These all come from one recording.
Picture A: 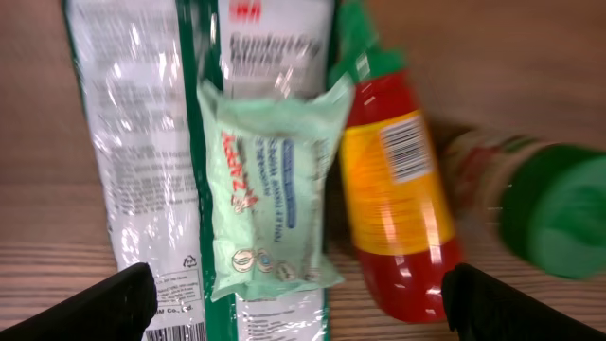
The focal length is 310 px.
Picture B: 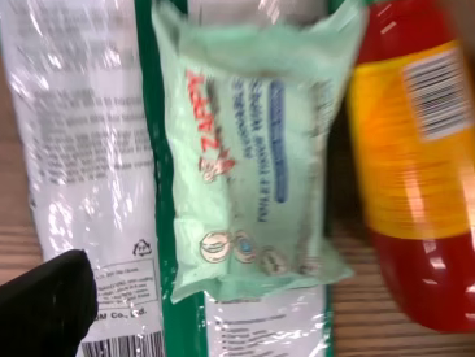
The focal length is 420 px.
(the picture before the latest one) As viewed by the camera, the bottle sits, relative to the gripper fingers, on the right.
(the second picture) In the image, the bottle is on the right.
